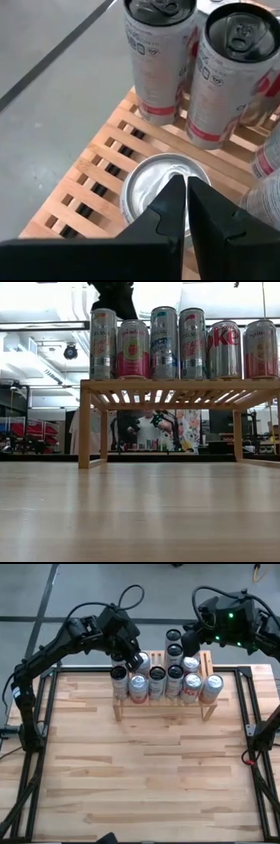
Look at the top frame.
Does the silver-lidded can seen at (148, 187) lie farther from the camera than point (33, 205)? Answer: No.
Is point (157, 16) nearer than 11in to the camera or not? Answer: Yes.
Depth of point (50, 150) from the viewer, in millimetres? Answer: About 1416mm.
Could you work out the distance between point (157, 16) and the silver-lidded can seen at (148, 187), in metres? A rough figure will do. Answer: Around 0.12m, point to point.
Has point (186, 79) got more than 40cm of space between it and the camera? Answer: No.
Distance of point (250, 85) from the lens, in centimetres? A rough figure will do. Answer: The camera is 17cm from point (250, 85).
